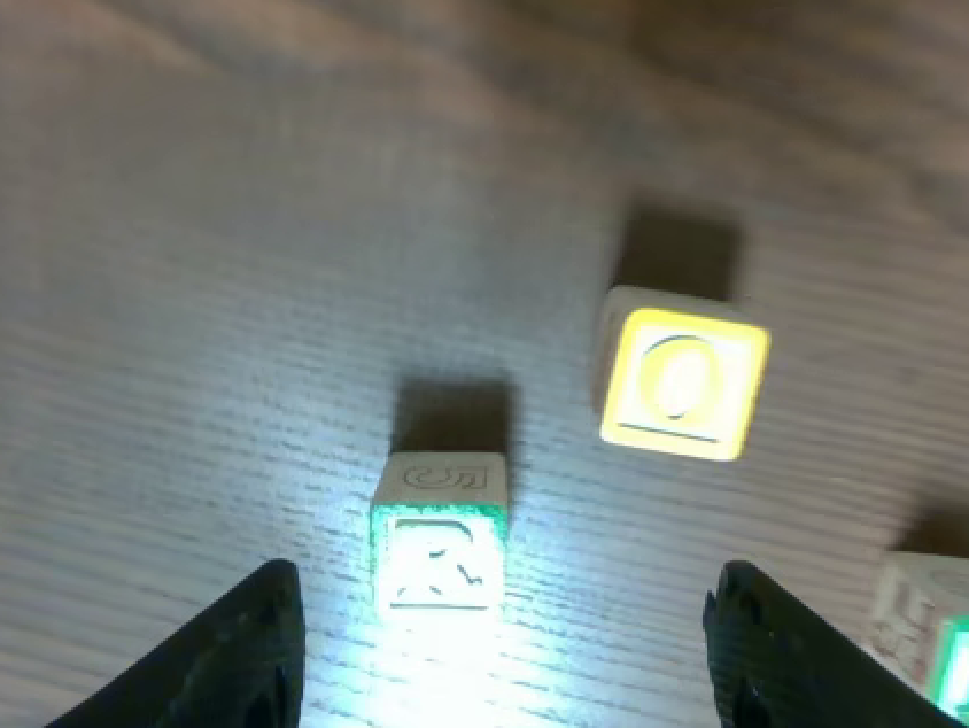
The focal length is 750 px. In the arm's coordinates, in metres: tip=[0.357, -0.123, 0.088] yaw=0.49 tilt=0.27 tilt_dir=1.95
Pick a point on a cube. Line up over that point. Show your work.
Cube: pixel (439, 504)
Spot straight below the gripper: (485, 402)
Gap right in the image ≈ -0.010 m
Gap up in the image ≈ -0.015 m
Image right, in the arm's axes = (cos(yaw), sin(yaw)) = (cos(0.49), sin(0.49)) = (0.882, 0.471)
Image up, in the arm's axes = (-sin(yaw), cos(yaw)) = (-0.471, 0.882)
Move = gap right × image right + gap up × image up = -0.010 × (0.882, 0.471) + (-0.015) × (-0.471, 0.882) = (-0.002, -0.018) m
Target = tip + move = (0.357, -0.123) + (-0.002, -0.018) = (0.355, -0.141) m
Distance to move = √((-0.002)² + (-0.018)²) = 0.018 m
Already lined up (within 0.02 m)? 0.018 < 0.02, so yes
